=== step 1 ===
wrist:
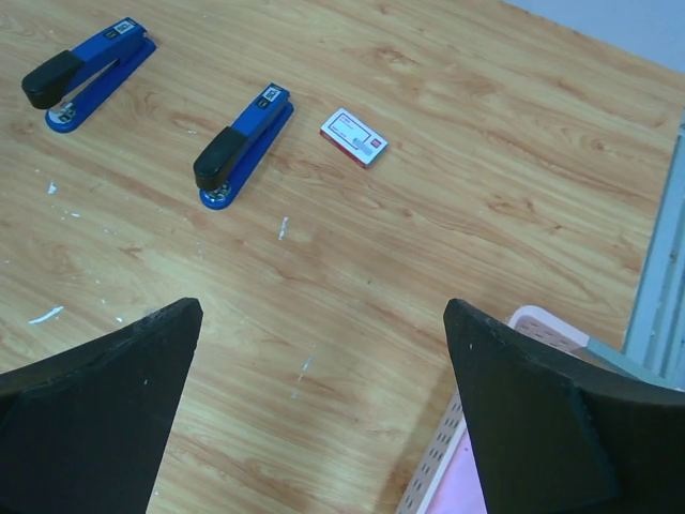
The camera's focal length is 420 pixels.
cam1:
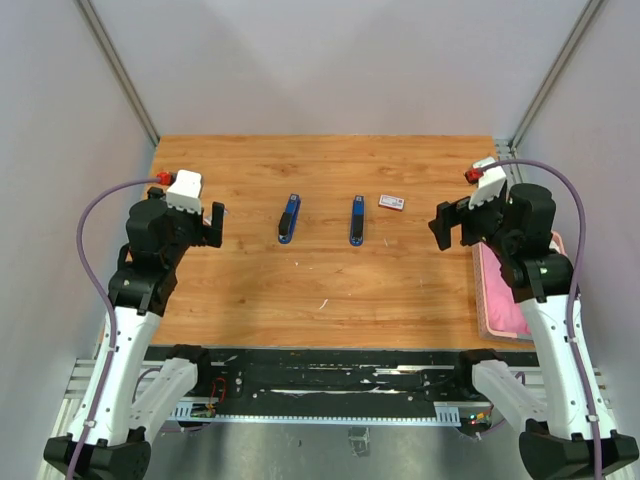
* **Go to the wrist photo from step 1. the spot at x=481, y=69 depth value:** 518 mm
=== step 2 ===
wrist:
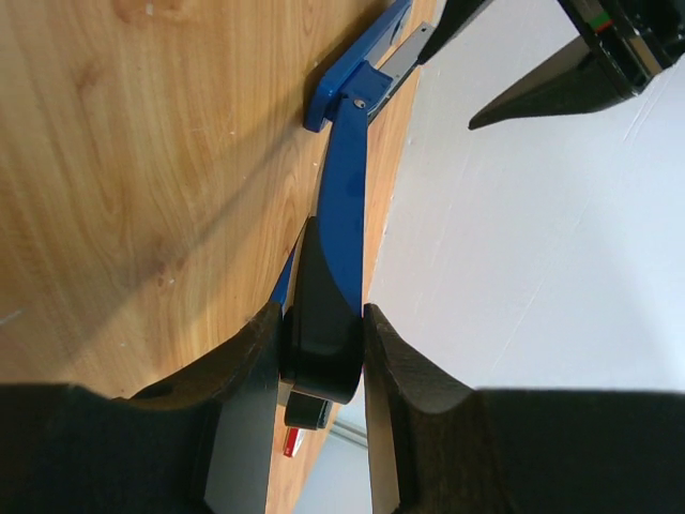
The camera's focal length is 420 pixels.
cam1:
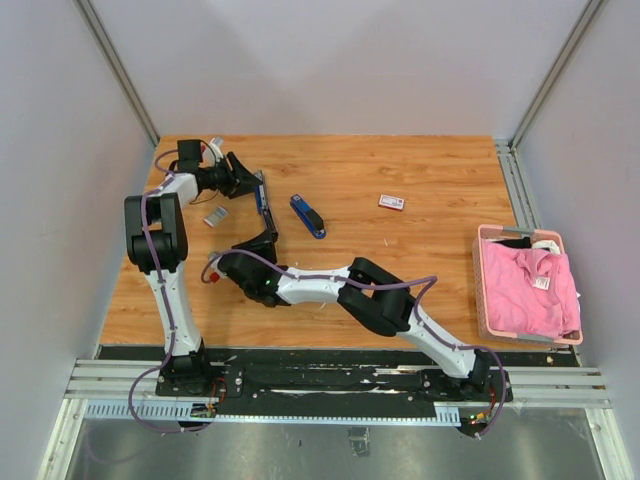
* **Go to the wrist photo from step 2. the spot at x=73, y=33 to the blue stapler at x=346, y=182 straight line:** 105 mm
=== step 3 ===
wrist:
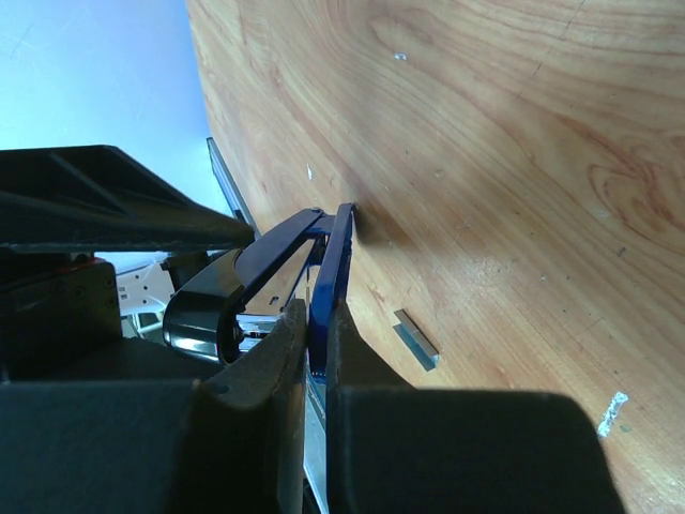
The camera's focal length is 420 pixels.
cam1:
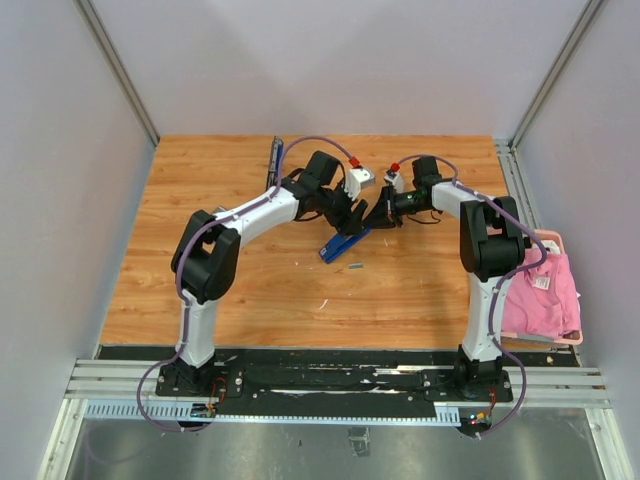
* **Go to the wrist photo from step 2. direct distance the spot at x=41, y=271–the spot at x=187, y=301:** 75 mm
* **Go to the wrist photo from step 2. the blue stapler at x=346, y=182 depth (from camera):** 175 mm
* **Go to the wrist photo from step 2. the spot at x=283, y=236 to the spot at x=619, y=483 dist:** 235 mm
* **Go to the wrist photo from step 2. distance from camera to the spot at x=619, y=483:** 29 mm
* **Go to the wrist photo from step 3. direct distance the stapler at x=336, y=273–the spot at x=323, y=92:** 153 mm
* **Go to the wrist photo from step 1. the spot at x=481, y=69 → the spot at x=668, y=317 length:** 362 mm
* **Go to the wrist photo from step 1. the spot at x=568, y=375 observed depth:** 81 mm
